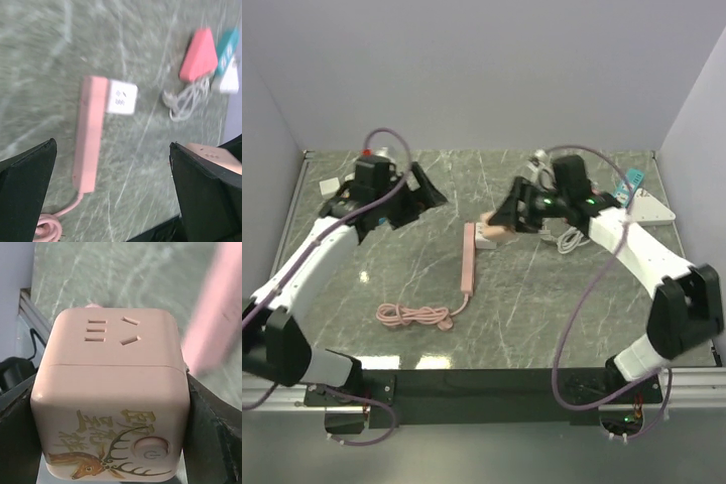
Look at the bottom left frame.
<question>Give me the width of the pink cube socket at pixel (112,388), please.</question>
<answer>Probably around 55 millimetres.</answer>
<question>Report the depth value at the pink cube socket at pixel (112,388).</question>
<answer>The pink cube socket at pixel (112,388) sits about 108 millimetres away.</answer>
